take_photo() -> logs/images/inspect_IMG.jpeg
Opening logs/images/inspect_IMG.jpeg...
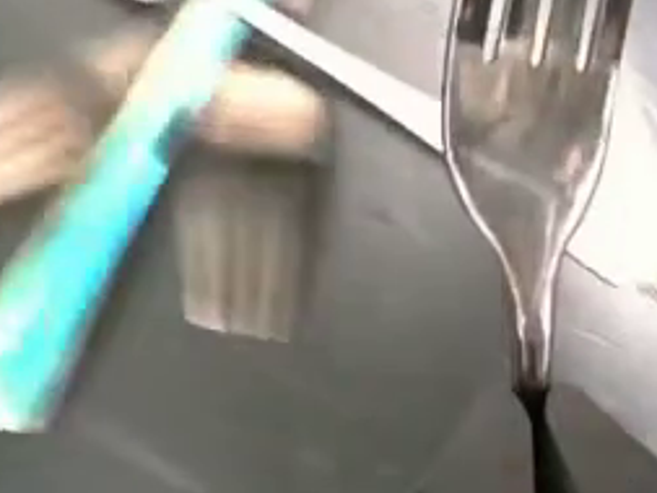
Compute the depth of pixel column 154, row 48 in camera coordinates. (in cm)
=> 20.9 centimetres
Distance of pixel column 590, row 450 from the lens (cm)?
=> 8.2 centimetres
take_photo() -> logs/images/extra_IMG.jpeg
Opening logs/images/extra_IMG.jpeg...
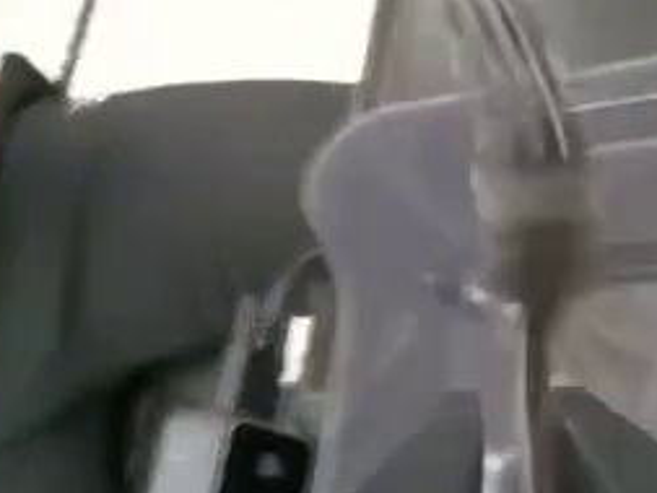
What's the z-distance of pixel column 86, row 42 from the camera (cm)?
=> 201.3 centimetres
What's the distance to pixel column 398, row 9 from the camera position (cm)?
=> 35.2 centimetres
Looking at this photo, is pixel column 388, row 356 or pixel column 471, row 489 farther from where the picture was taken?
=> Pixel column 388, row 356
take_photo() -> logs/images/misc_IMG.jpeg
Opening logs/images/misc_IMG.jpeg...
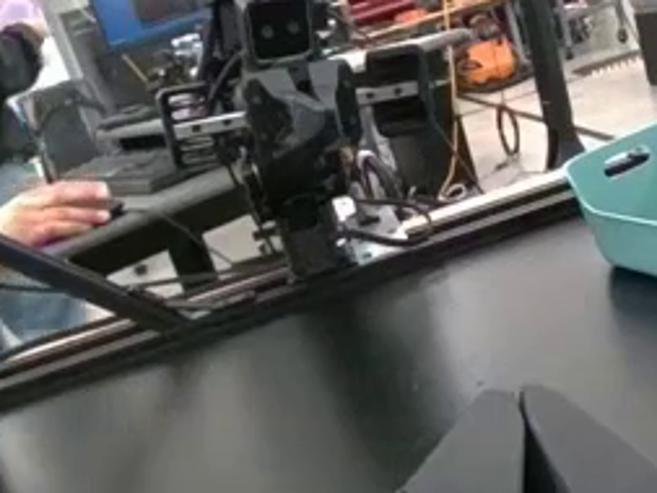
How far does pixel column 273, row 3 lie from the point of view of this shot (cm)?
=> 58.5 centimetres
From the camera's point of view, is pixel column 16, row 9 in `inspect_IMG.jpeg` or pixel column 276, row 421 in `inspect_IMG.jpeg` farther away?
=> Pixel column 16, row 9 in `inspect_IMG.jpeg`
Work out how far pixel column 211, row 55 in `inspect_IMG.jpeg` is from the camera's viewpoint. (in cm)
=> 20.5 centimetres
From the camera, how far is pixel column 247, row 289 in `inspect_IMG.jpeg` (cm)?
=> 19.5 centimetres
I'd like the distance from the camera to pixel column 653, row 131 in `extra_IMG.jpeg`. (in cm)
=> 19.9 centimetres
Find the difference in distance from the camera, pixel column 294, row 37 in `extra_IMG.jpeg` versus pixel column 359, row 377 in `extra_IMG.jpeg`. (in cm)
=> 133.8 centimetres
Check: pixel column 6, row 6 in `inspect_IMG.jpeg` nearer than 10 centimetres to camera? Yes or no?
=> No
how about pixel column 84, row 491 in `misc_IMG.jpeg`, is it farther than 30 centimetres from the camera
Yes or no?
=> Yes
